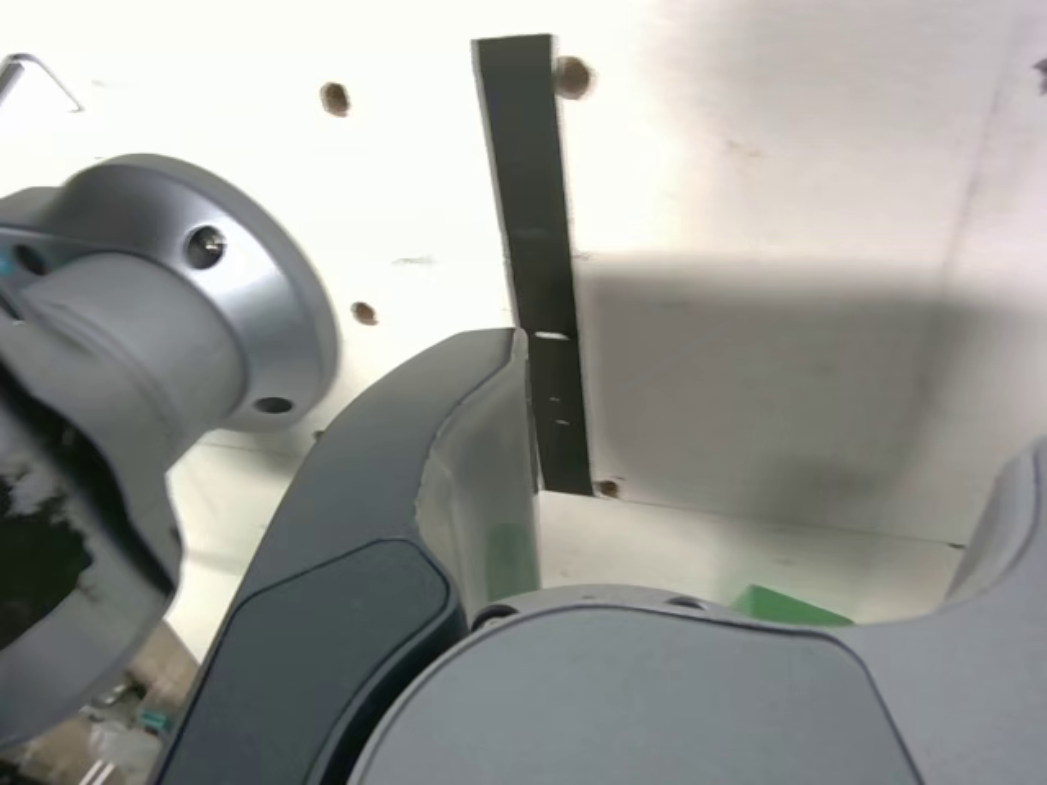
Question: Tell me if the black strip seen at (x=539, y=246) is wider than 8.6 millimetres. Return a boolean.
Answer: true

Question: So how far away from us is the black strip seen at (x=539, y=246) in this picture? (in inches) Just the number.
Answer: 7.0

